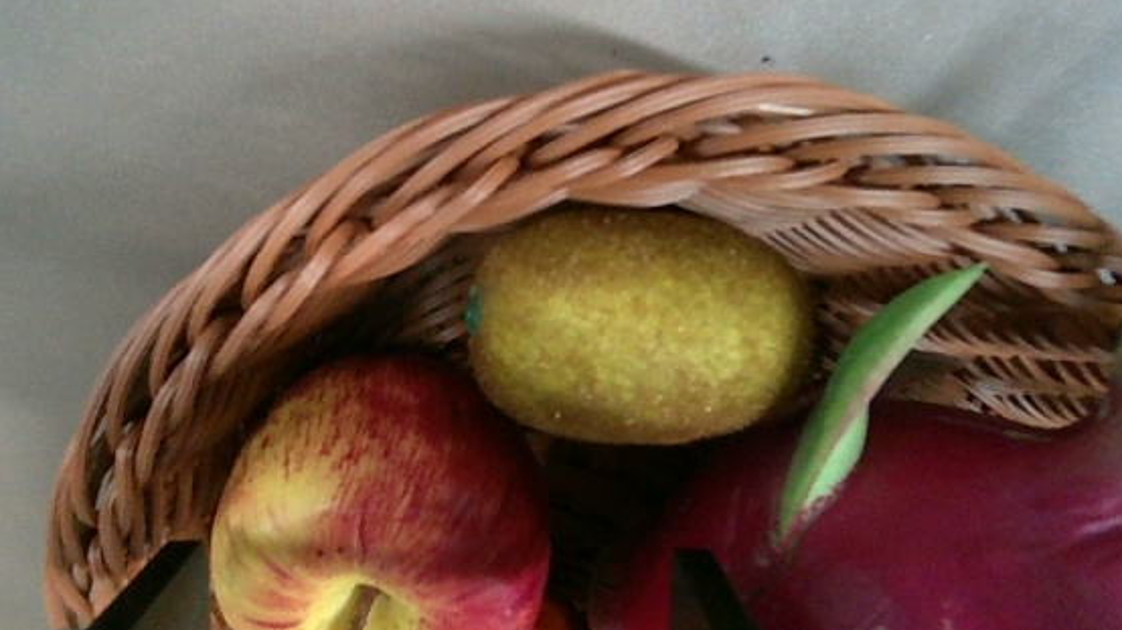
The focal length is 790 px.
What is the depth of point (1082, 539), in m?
0.125
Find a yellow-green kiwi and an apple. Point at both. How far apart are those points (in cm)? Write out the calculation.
Yellow-green kiwi: pixel (638, 325), depth: about 13.5 cm
Apple: pixel (377, 527), depth: about 14.2 cm
Gap in the image plane: about 5.9 cm
Depth gap = 14.2 - 13.5 = 0.7 cm
Distance = sqrt(gap in the image plane^2 + depth gap^2) = sqrt(5.9^2 + 0.7^2) = 5.9 cm
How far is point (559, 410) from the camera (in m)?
0.143
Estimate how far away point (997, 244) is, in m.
0.132
